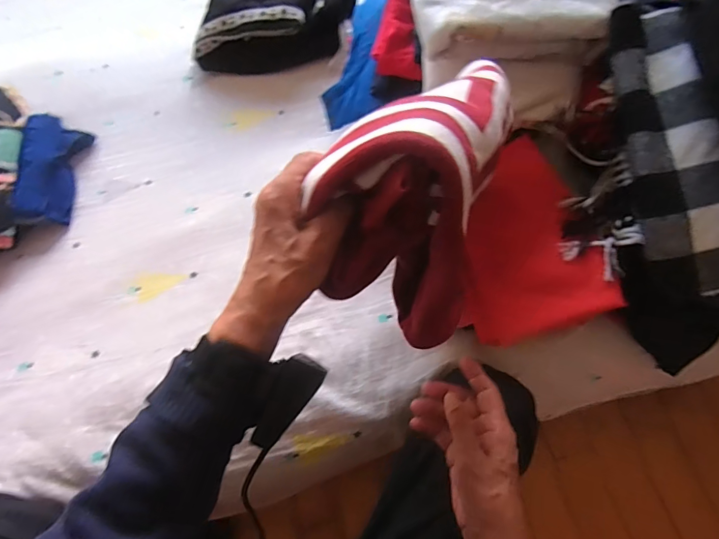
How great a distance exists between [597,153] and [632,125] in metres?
0.04

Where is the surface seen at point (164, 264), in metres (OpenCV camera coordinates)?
(-0.311, -0.008, 0.669)

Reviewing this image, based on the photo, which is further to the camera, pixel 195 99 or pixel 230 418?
pixel 195 99

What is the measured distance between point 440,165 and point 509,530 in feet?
0.99

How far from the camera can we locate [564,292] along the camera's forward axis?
45.6 centimetres

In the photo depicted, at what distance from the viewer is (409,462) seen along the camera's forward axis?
0.47 m

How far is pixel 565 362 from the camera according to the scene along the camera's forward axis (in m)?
0.56

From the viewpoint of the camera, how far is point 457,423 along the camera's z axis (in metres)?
0.38

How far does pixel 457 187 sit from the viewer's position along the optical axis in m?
0.26

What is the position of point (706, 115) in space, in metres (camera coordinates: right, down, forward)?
(0.369, -0.164, 0.416)

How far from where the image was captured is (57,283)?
0.66 m

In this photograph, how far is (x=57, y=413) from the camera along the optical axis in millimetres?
568

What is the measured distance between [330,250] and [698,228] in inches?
15.57

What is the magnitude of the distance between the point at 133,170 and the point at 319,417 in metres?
0.56

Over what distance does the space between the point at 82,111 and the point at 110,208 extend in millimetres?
225

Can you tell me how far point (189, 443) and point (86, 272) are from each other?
1.727 feet

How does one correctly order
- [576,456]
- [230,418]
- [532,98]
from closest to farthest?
[230,418]
[532,98]
[576,456]

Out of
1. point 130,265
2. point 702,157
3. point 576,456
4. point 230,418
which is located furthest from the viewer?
point 576,456

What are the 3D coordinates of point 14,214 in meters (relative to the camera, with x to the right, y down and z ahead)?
(-0.545, -0.087, 0.674)

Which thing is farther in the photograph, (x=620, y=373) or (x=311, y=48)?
(x=311, y=48)

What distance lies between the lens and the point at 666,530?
30.80 inches

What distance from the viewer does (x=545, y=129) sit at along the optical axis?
1.776 feet

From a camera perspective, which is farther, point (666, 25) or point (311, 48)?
point (311, 48)
